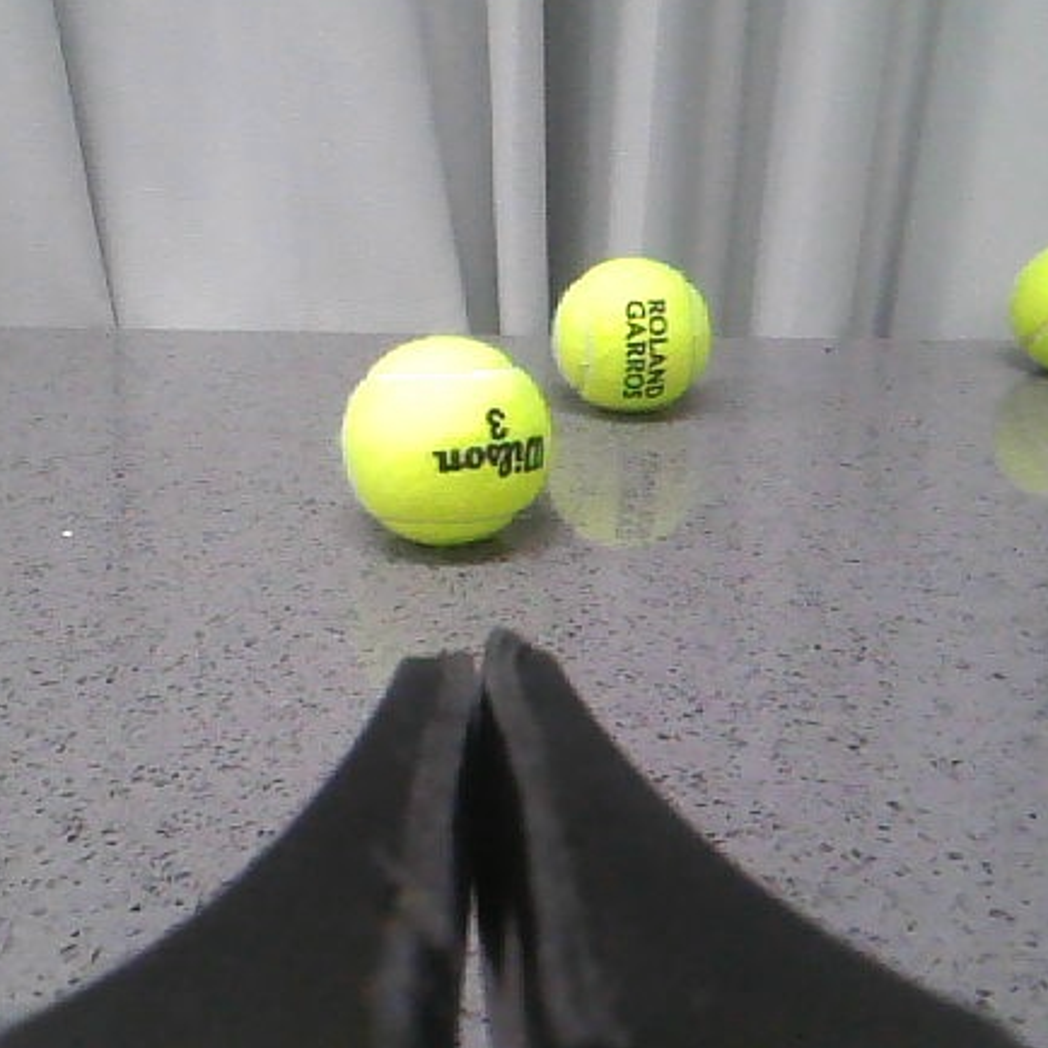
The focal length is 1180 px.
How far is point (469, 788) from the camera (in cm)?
10.1
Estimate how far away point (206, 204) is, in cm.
63.5
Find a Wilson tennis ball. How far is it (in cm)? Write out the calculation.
Location: (443, 435)
Edge pixels: (341, 440), (549, 440)
Apparent span = 549 − 341 = 208 px
Physical span ≈ 6.6 cm
Depth = focal length × physical span / apparent span = 1180 × 6.6 / 208 = 37.4 cm
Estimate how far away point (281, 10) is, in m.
0.595
